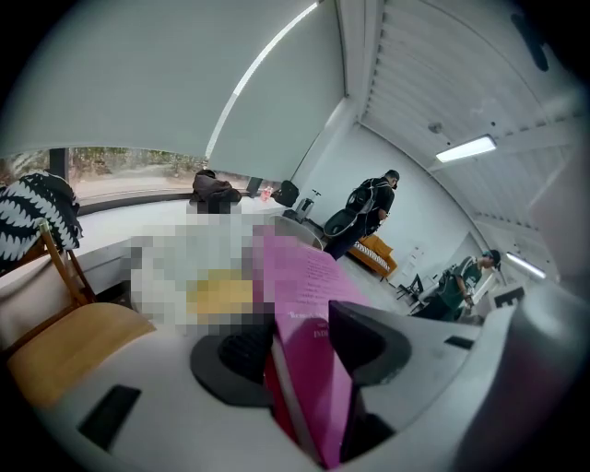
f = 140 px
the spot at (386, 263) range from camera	2.9 m
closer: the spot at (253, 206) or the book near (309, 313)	the book near (309, 313)
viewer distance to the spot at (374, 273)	3.0 m
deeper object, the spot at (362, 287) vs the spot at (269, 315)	the spot at (362, 287)
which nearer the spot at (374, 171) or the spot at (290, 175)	the spot at (290, 175)
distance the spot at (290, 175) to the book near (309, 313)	2.4 m
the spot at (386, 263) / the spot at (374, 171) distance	2.1 m
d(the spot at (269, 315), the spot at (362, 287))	2.7 m
